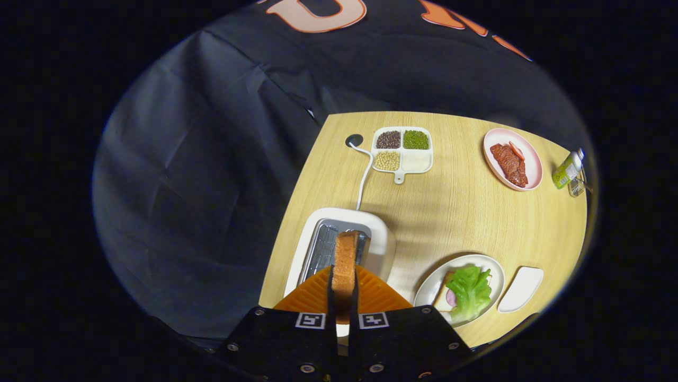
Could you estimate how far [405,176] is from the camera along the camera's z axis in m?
0.39

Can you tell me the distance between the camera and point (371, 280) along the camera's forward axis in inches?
4.39

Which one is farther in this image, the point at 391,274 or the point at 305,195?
the point at 305,195

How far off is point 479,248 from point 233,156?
91.0 centimetres

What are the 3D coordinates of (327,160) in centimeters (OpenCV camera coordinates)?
(-5.0, -12.7, 50.1)

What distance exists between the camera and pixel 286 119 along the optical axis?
721mm

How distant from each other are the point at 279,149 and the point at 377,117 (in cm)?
52.0

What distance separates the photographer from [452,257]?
0.925ft

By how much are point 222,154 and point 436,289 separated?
868 mm

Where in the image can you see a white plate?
(495,268)

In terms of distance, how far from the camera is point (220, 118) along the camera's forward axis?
503 millimetres

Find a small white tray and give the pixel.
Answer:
(522, 286)

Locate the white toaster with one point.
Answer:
[381,233]

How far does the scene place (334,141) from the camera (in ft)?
1.71

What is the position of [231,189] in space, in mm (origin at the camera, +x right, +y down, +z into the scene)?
(-501, -45, 657)

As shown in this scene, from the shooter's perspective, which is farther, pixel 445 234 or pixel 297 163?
pixel 297 163

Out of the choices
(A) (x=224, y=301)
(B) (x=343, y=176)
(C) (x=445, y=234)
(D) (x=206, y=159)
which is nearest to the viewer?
(C) (x=445, y=234)

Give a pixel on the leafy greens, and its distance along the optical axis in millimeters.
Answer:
(469, 291), 207 millimeters

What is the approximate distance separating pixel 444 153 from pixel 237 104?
30.98 inches

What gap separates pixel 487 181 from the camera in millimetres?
302

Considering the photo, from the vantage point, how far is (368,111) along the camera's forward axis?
694 mm

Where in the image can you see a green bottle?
(567,170)
